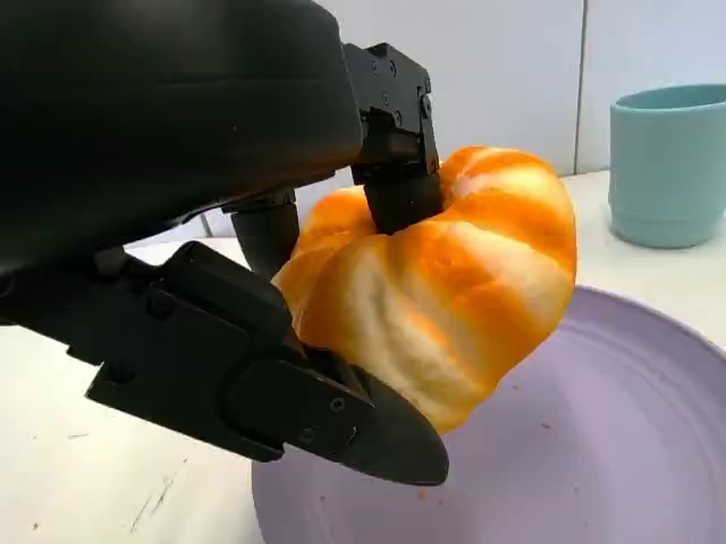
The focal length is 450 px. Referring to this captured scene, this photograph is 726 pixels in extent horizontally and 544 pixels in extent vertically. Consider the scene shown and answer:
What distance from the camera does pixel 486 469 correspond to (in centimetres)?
18.5

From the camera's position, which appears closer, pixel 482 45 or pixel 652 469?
pixel 652 469

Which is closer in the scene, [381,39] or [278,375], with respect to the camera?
[278,375]

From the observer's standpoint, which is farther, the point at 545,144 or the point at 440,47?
the point at 545,144

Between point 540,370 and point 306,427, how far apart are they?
0.171m

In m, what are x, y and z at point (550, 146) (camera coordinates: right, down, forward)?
(0.184, -0.129, 0.450)

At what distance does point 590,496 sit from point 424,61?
0.369m

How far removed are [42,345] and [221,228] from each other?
20.7 cm

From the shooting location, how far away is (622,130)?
29.4 centimetres

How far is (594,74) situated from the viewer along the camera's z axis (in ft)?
1.348

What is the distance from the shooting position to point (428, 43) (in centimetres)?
39.8

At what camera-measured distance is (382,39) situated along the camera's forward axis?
1.298ft

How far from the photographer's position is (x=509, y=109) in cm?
43.0

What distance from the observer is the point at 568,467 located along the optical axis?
17.9 cm

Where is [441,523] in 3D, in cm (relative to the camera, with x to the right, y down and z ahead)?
(2.7, 9.5, 16.7)

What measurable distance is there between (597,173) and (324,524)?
16.83 inches

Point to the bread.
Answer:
(454, 295)

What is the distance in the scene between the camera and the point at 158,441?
0.241 metres
